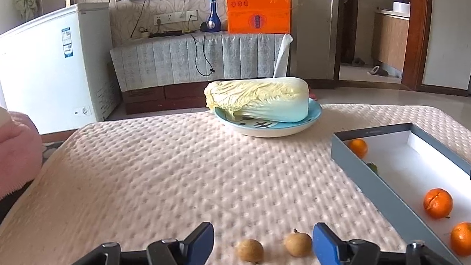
Input: Does the orange @ (437, 201) need to be pushed right or left to be horizontally centred in the photo?
Output: Left
Input: Is the small brown fruit @ (249, 251) too wide for the robot's fingers, which open to 0.06 m?
Output: No
Input: Looking through the camera, how would the orange @ (437, 201) have to move, left/right, up/down and forward/back, to end up at the small brown fruit @ (249, 251)?
Output: Left 0.221 m, then down 0.036 m, then back 0.030 m
